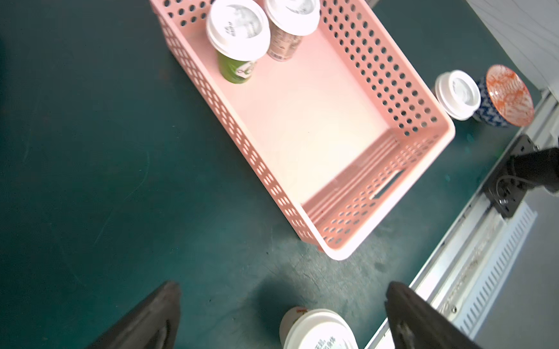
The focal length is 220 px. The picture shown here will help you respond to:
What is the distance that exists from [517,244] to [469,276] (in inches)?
5.35

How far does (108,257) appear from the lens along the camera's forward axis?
22.5 cm

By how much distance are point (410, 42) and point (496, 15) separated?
31.1 cm

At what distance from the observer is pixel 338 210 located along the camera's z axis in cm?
29.4

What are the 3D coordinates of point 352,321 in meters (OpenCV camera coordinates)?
(0.093, 0.176, 0.272)

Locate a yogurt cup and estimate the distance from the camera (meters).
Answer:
(320, 343), 0.192 meters

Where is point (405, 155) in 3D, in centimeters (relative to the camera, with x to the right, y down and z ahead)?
(18.7, -2.7, 31.3)

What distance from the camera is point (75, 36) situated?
0.263 m

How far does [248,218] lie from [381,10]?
45.5 centimetres

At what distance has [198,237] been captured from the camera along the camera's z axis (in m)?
0.250

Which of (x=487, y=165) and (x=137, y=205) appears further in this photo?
(x=487, y=165)

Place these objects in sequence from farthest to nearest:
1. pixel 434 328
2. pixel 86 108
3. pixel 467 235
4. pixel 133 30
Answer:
pixel 467 235 > pixel 133 30 > pixel 86 108 > pixel 434 328

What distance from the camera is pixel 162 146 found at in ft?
0.859

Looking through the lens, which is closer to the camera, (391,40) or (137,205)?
(137,205)

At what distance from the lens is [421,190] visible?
34.9cm

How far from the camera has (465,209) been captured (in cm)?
36.3

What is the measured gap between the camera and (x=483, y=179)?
1.285 ft

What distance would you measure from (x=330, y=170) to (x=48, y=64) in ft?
1.176
